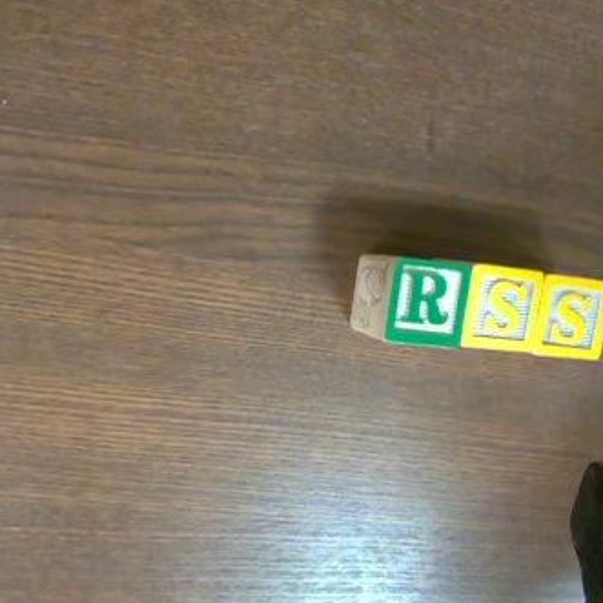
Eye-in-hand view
- Which way does the yellow cube at <576, 296> slide in the picture if it's pulled away from the green-bordered cube at <410, 301>, right or left?
- right
- If a robot asked for the leftmost of the yellow cube at <576, 296> and the green-bordered cube at <410, 301> picked the yellow cube at <576, 296>, did it make a mistake?
- yes
